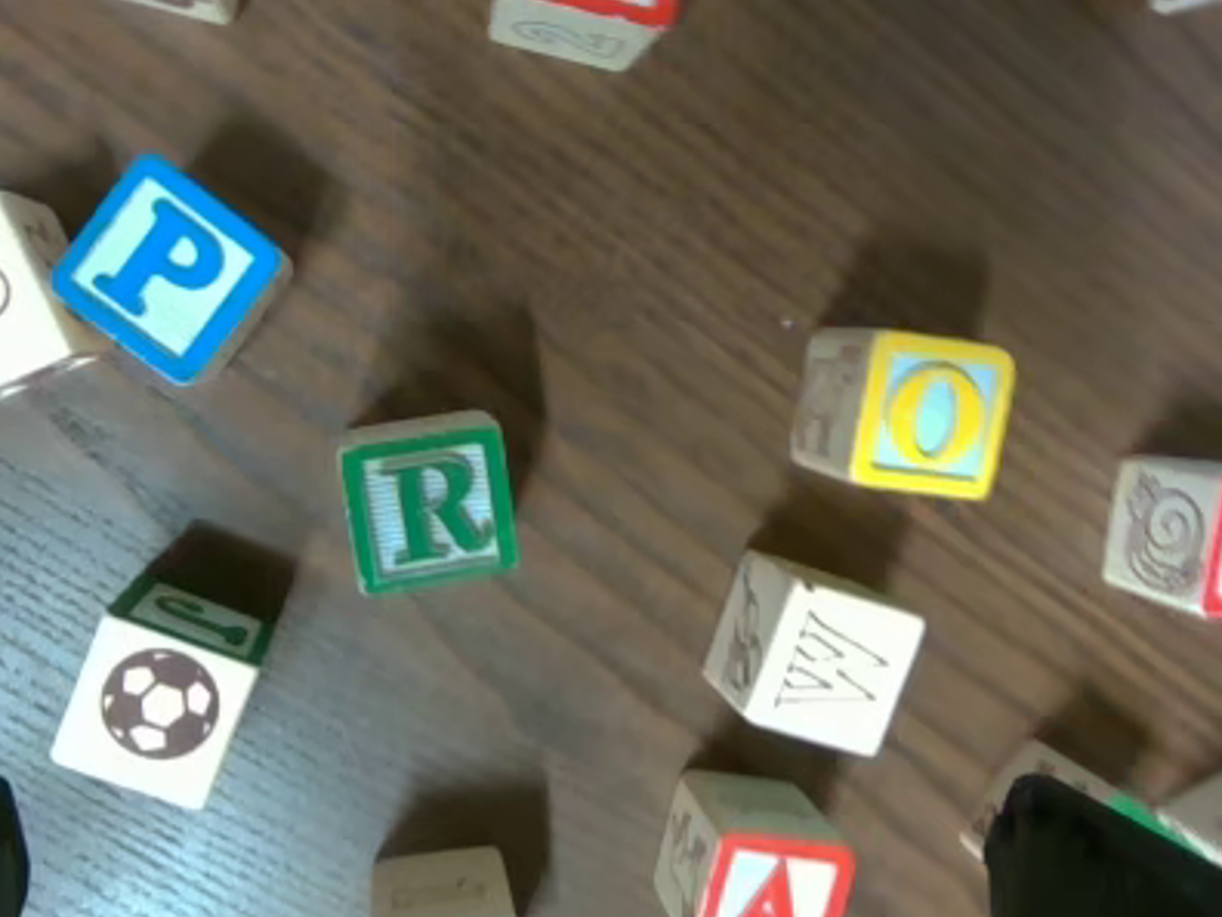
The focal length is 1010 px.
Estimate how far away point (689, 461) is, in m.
0.219
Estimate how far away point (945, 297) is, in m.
0.220
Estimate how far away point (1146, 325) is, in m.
0.227
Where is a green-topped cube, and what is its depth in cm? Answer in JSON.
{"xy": [424, 477], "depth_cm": 18.3}
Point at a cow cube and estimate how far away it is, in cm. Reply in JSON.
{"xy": [754, 862], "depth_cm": 20.2}
